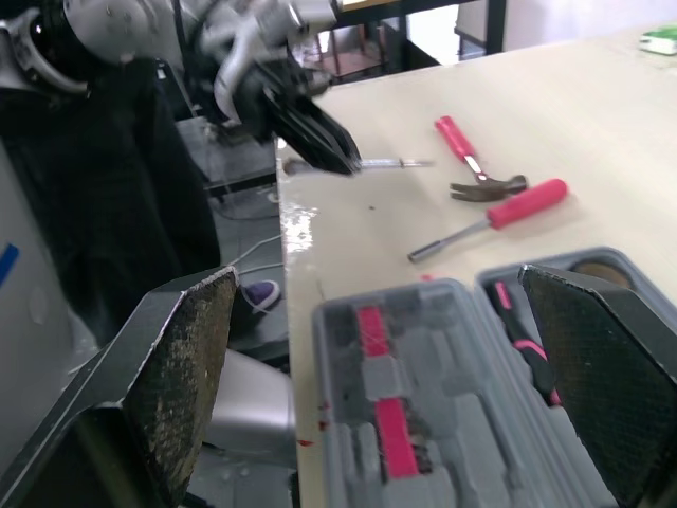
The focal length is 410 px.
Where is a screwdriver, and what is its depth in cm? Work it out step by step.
Position in the image: (548, 193)
Edge pixels: (409, 256), (566, 186)
Span in the image = √((566 − 409)² + (256 − 186)²) = 172 px
True span ≈ 16.1 cm
Distance from the camera = focal length × true span / span in the image = 410 × 16.1 / 172 = 38.4 cm
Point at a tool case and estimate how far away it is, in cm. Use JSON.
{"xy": [436, 420], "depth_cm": 25.4}
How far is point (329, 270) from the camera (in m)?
0.38
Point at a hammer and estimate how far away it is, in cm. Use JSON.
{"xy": [490, 189], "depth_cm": 40.0}
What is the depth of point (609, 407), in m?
0.07
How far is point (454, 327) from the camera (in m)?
0.29
